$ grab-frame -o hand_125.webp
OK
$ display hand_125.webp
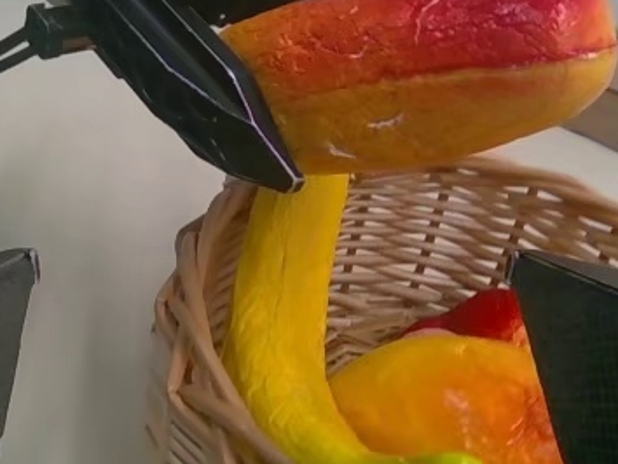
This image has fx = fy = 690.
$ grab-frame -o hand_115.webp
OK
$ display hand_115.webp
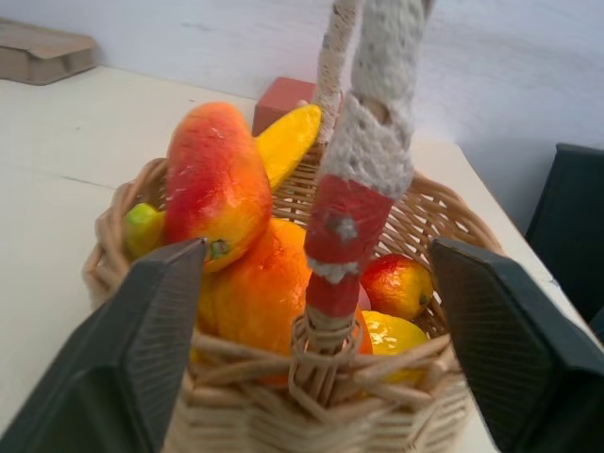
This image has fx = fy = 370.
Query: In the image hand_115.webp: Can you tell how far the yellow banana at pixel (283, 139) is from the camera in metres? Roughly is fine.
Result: I'd estimate 0.23 m.
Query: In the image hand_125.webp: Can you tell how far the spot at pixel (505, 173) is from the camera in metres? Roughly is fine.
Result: Close to 0.27 m.
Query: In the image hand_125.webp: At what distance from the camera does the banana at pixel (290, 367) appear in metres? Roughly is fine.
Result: Looks like 0.19 m.
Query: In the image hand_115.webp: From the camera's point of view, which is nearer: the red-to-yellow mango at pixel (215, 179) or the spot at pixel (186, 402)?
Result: The spot at pixel (186, 402) is in front.
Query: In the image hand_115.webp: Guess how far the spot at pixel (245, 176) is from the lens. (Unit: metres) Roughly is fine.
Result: Maybe 0.16 m.
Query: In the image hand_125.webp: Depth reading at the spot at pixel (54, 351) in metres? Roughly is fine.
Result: About 0.28 m from the camera.
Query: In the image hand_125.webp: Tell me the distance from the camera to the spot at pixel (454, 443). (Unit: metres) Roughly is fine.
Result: Estimated at 0.18 m.
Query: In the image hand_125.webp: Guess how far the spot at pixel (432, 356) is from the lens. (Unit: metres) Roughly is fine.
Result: I'd estimate 0.20 m.
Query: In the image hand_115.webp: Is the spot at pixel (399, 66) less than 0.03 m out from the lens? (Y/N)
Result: N
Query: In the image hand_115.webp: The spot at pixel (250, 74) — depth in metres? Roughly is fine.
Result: 0.67 m or so.
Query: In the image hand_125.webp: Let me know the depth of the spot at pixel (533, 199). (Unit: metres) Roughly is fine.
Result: Somewhere near 0.28 m.
